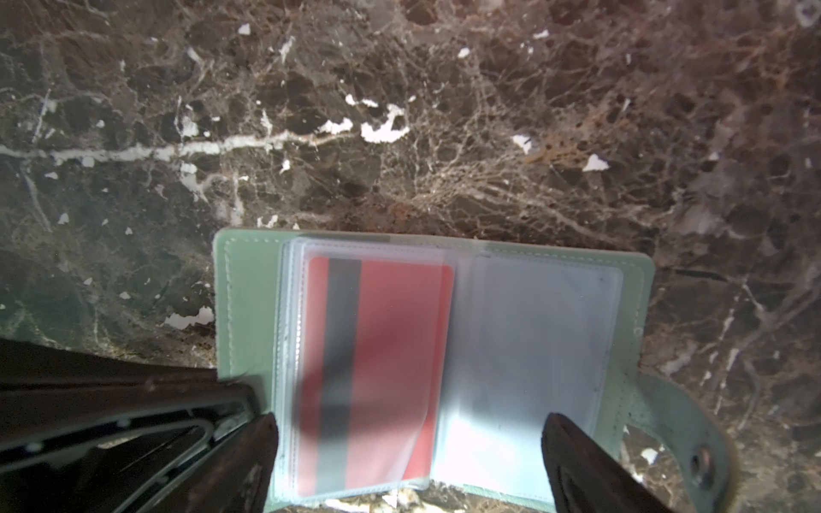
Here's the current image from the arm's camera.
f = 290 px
The red credit card at pixel (377, 307): how wide? Answer: 0.052 meters
how long is the thing, the red credit card at pixel (377, 307) Answer: 0.081 meters
